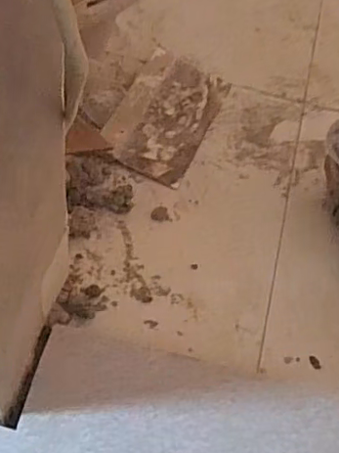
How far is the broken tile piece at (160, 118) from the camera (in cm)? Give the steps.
Endpoints: (193, 63), (133, 170)
Physical size ≈ 15.7 cm
Size in pixels = √((193 - 133)² + (170 - 63)²) = 123 px
Focal length ≈ 590 px
Depth = focal length × physical size / size in pixels = 590 × 15.7 / 123 = 75.3 cm
